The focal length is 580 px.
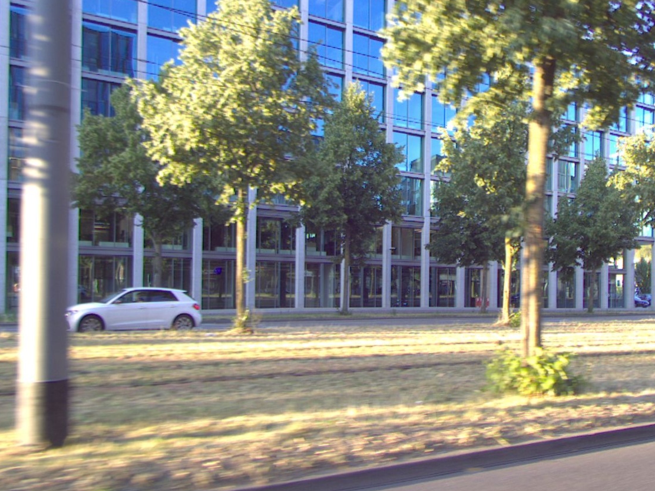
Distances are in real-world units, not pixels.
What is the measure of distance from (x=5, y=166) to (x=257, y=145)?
2483 centimetres

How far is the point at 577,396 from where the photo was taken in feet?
20.1

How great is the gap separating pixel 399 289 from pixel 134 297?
35.5 metres

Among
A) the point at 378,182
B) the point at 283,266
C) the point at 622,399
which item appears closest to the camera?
the point at 622,399

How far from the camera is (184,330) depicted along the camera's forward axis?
51.3 ft

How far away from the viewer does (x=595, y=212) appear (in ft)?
127

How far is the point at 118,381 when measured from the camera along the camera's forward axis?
765 cm

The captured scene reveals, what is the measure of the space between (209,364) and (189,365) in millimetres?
349

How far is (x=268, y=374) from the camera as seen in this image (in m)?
8.46

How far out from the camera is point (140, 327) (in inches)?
650

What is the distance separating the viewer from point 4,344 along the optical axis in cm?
1208

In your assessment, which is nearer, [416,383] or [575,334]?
[416,383]

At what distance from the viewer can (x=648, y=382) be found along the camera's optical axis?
7058 millimetres

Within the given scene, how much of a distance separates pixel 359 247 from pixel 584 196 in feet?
59.4

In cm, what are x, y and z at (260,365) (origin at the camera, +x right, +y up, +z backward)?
(-107, -185, -930)

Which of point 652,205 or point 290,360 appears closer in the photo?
point 290,360

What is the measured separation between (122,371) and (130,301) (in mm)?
9131

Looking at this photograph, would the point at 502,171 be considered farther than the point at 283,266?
No

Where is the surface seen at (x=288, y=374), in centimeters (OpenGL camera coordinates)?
(-56, -181, -845)

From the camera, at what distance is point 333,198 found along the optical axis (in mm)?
30049

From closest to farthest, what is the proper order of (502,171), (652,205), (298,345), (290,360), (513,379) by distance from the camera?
(513,379) < (290,360) < (298,345) < (502,171) < (652,205)

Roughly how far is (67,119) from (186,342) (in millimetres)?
8510

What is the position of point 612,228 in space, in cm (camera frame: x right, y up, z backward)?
(1961, 115, -3883)
